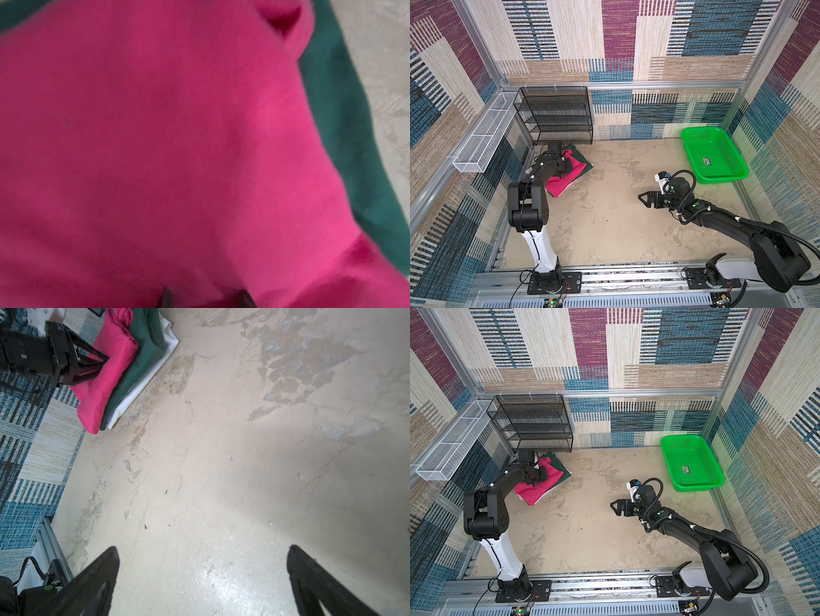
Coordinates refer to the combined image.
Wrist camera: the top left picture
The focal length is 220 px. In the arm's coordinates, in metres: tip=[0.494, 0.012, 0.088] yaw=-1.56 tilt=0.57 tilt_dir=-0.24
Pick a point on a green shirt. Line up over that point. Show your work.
Green shirt: at (340, 124)
Going straight down, the gripper lands at: (204, 303)
Gap right in the image ~ 0.075 m
Gap up in the image ~ 0.079 m
Image right, in the arm's axes = (cos(yaw), sin(yaw)) = (cos(-1.56), sin(-1.56)) = (0.011, -1.000)
Image up, in the arm's axes = (-sin(yaw), cos(yaw)) = (1.000, 0.011)
Move = gap right * image right + gap up * image up = 0.075 * (0.011, -1.000) + 0.079 * (1.000, 0.011) = (0.080, -0.074) m
New position = tip + move = (0.494, 0.012) + (0.080, -0.074) = (0.574, -0.062) m
Length of the move = sqrt(0.080**2 + (-0.074)**2) = 0.109 m
Lined up before moving (within 0.02 m)? 0.109 >= 0.02, so no
